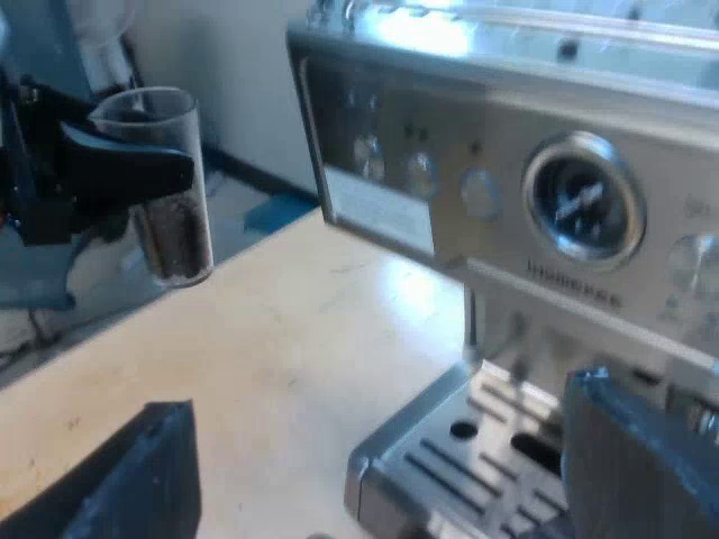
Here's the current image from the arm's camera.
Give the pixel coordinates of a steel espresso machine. (482, 191)
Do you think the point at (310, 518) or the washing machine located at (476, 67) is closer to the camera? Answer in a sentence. This image doesn't seem to have a washing machine in it.
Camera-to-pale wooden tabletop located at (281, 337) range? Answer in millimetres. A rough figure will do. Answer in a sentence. In this image, the depth of the pale wooden tabletop located at (281, 337) is roughly 658 mm.
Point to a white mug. This image doesn't seem to have a white mug in it.
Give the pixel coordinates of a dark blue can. I can't see the dark blue can here.
